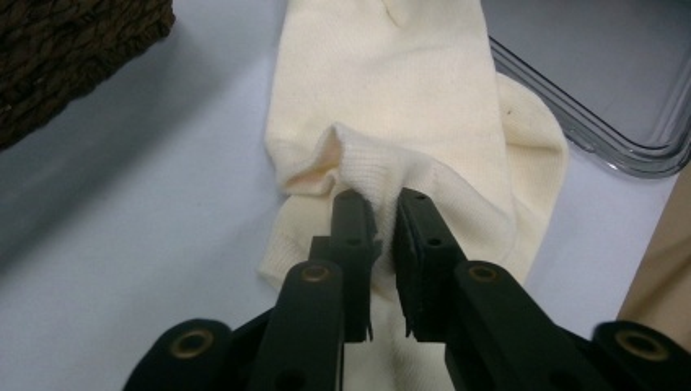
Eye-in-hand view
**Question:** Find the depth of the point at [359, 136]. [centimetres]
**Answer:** 9.7 centimetres.

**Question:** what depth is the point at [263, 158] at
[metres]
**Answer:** 0.122 metres.

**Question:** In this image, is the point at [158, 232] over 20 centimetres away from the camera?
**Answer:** No.

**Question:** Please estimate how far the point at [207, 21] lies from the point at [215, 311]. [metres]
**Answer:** 0.108 metres.

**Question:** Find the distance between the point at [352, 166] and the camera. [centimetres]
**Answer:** 9.4 centimetres.

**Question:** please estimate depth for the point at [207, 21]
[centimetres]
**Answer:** 13.6 centimetres.

